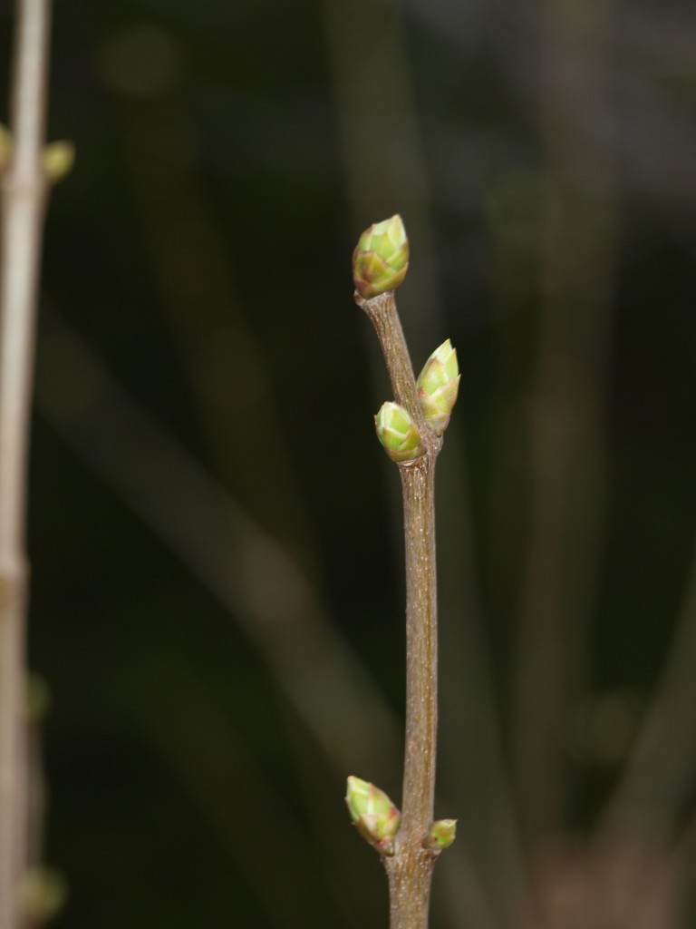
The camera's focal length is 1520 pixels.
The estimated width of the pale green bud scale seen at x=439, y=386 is 5 millimeters.
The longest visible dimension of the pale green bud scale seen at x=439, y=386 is 11 millimeters.
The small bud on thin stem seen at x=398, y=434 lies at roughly 165 millimeters from the camera.
